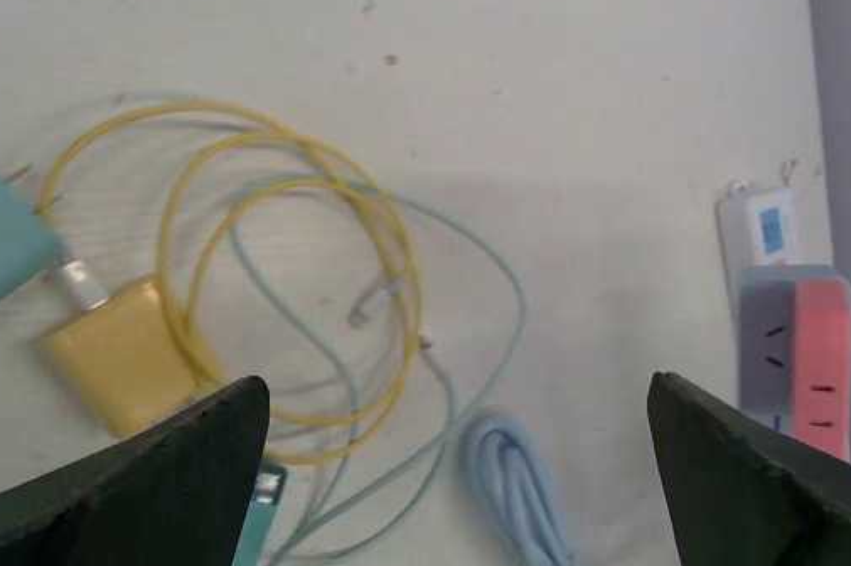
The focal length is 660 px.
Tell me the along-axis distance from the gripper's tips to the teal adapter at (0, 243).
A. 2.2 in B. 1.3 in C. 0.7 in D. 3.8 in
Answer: A
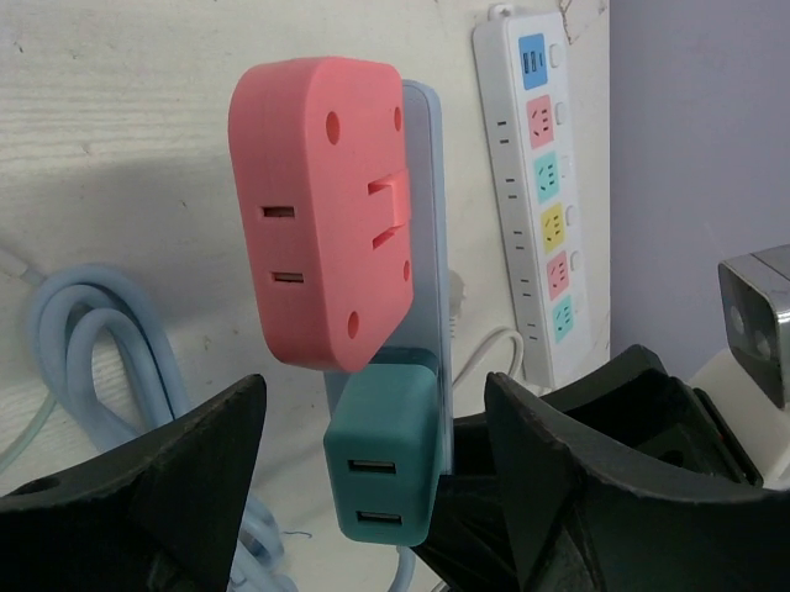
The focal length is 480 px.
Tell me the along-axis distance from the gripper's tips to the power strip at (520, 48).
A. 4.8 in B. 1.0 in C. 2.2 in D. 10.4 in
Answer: D
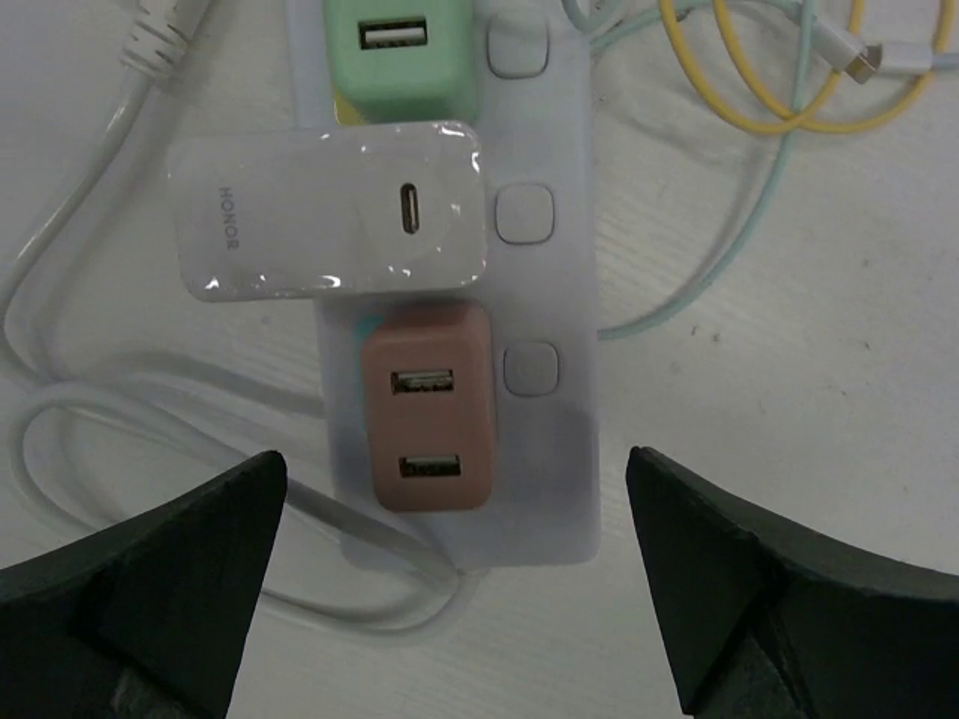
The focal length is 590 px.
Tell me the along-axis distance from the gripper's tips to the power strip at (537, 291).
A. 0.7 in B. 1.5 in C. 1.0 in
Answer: B
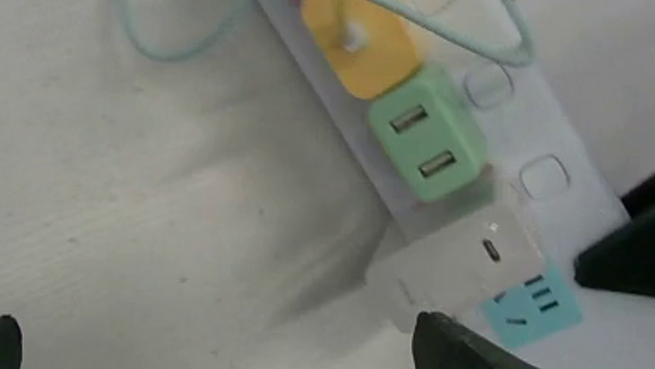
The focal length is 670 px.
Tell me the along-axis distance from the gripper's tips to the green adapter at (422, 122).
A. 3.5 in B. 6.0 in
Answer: A
